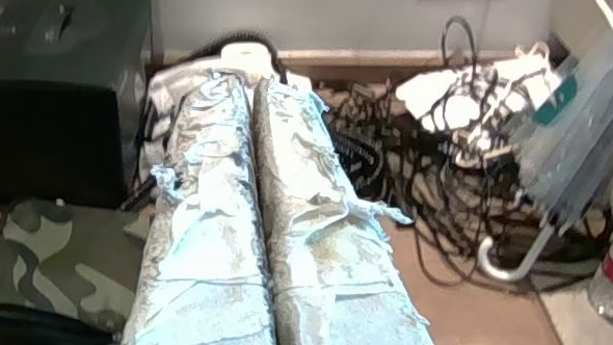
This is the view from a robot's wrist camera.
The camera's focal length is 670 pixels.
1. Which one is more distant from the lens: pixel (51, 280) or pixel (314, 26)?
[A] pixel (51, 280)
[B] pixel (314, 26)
B
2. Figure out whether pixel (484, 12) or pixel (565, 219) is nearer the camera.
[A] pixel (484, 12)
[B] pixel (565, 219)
B
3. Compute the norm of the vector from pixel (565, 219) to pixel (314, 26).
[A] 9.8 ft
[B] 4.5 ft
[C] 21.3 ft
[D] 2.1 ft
D
